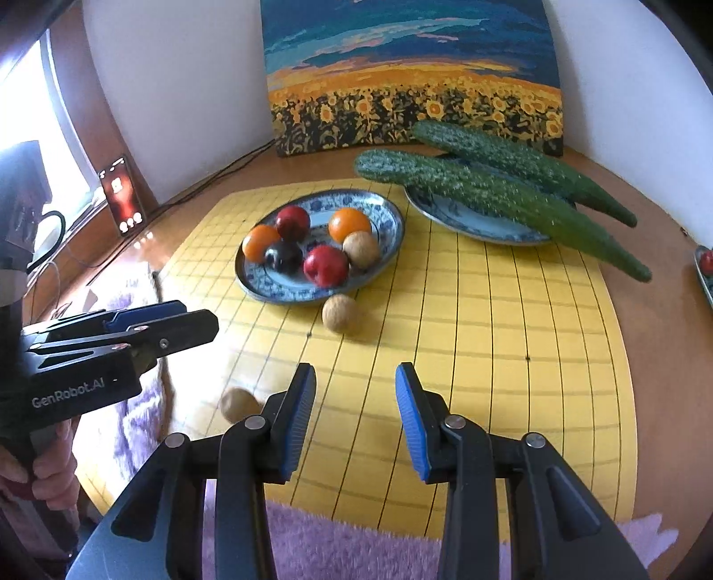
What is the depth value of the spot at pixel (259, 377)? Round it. About 17 cm.
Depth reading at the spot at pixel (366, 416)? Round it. About 14 cm.
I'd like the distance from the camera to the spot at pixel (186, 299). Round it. About 23 cm.
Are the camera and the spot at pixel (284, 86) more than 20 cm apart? Yes.
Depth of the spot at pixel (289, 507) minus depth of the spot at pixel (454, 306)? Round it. About -7 cm.
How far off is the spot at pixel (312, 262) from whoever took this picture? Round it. About 18 cm.
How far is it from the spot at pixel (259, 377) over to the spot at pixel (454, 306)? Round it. About 14 cm.
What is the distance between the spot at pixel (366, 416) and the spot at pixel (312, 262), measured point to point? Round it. About 10 cm.
